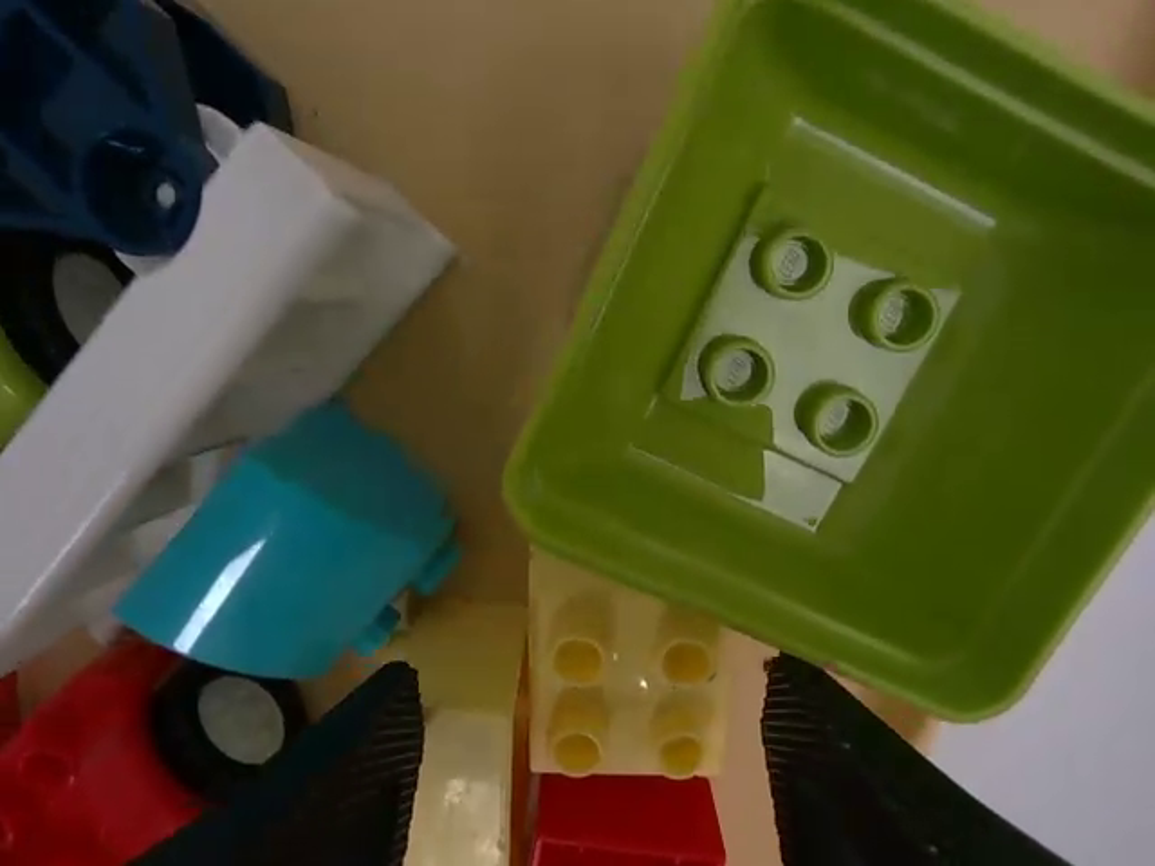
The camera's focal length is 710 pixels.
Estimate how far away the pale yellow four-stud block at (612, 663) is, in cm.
10.8
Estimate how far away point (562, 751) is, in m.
0.109
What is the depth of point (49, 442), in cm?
8.4
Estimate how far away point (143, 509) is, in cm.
9.2
